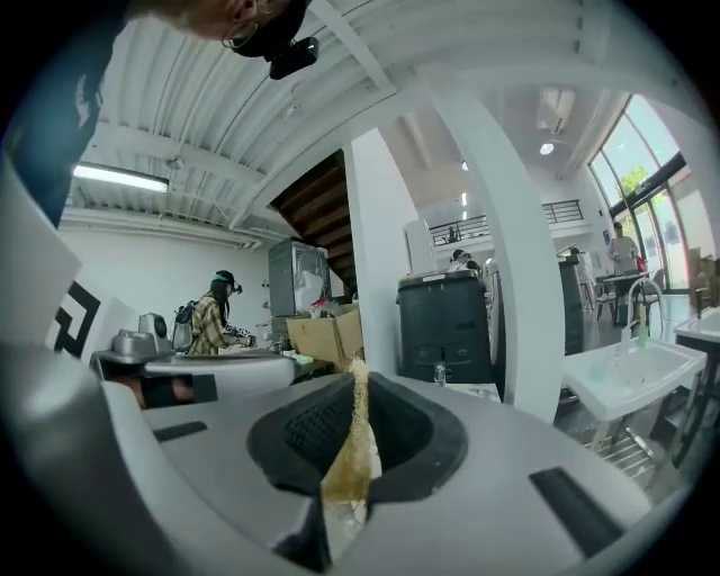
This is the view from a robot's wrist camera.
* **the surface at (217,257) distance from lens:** 8.3 feet
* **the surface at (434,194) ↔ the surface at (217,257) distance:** 18.6 feet
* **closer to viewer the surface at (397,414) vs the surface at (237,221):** The surface at (397,414)
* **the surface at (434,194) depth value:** 14.7 feet
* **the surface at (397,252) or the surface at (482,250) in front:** The surface at (397,252)
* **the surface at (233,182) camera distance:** 5.5 feet
